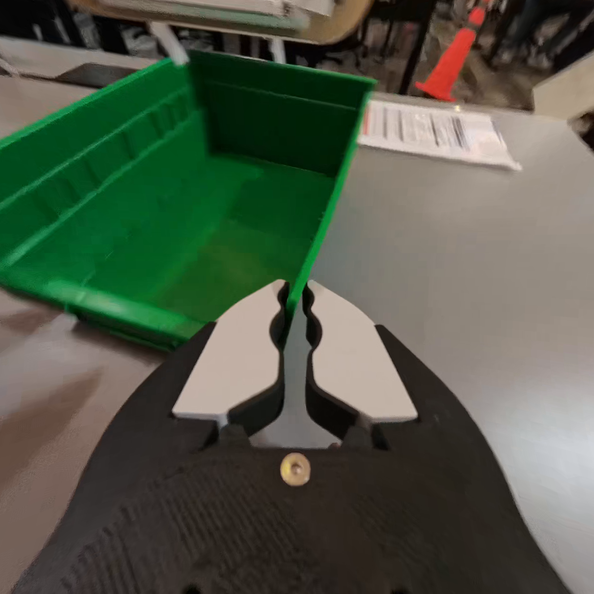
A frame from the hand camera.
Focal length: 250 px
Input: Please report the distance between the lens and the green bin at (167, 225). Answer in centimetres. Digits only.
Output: 26.3
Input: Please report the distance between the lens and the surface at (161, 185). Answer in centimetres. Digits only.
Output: 27.1
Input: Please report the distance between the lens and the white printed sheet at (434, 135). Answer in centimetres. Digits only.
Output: 41.4
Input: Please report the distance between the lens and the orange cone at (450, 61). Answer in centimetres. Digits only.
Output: 209.9
